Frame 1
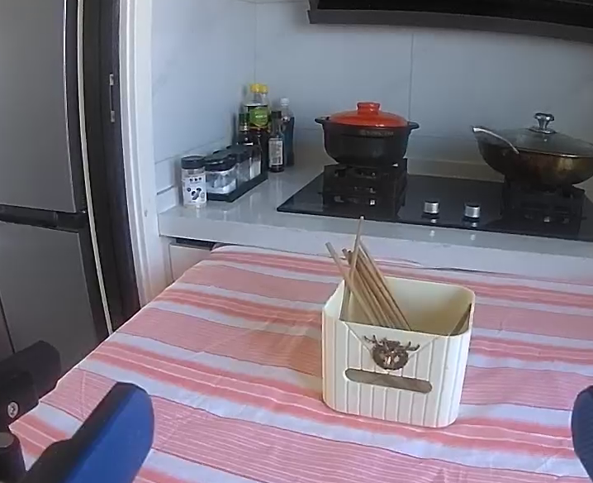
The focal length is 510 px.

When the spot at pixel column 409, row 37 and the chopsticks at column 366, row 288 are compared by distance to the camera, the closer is the chopsticks at column 366, row 288.
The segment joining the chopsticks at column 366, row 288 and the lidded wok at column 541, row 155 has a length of 598mm.
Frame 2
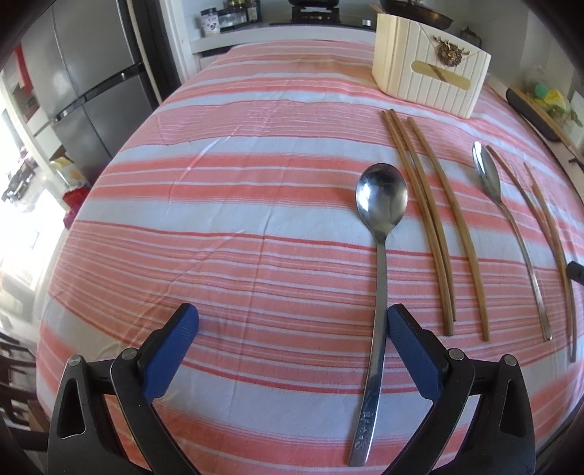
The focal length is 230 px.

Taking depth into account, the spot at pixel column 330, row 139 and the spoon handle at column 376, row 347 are 167mm apart.
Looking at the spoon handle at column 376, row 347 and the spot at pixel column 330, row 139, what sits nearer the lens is the spoon handle at column 376, row 347.
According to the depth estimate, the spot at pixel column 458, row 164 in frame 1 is 1416mm from the camera.
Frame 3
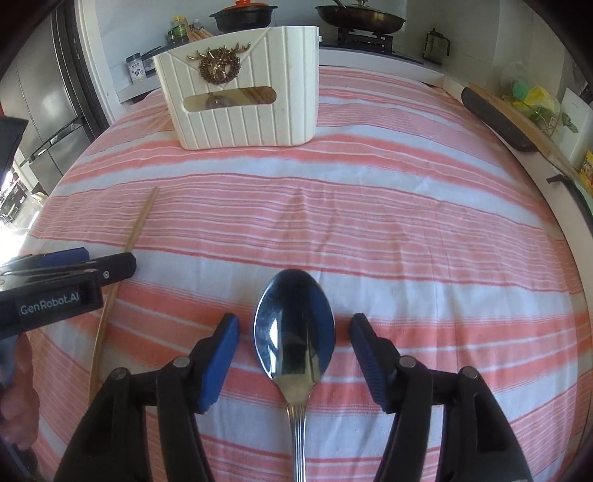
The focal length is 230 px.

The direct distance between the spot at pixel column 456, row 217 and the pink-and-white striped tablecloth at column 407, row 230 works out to 59mm.
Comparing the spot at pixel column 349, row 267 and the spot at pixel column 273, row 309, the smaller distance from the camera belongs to the spot at pixel column 273, row 309.
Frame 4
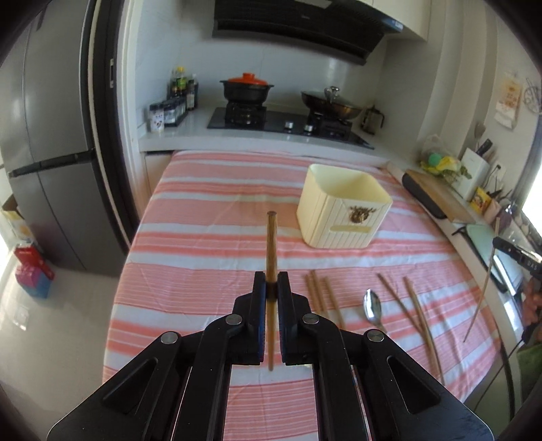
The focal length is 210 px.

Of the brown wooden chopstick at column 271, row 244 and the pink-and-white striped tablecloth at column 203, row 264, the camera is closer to the brown wooden chopstick.
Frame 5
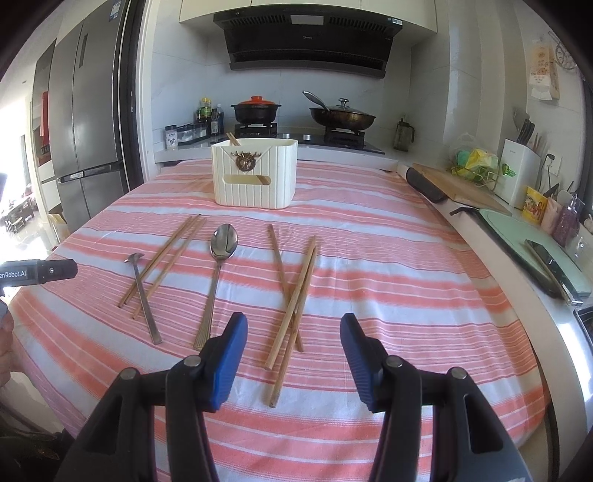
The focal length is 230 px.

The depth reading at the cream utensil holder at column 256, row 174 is 401mm.
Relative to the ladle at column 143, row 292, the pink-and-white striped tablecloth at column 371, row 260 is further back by 77mm.
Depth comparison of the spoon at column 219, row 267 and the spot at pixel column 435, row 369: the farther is the spoon at column 219, row 267.
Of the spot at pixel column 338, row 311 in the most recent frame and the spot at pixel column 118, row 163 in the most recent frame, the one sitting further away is the spot at pixel column 118, row 163 in the most recent frame.
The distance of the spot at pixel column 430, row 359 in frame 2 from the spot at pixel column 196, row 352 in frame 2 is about 108mm.
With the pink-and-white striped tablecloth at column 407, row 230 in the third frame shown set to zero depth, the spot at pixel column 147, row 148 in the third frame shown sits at 85mm.
